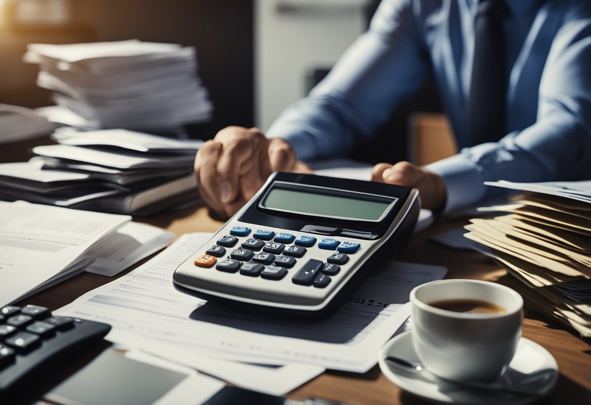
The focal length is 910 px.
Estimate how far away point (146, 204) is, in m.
1.007
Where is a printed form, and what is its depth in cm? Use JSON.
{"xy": [241, 330], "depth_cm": 68.2}
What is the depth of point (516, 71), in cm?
123.5
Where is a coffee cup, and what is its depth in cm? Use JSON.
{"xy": [465, 327], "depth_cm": 59.5}
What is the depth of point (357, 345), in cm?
66.2
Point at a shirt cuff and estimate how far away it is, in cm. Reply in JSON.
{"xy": [460, 181], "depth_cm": 97.9}
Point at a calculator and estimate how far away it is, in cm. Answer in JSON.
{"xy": [302, 245], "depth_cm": 74.7}
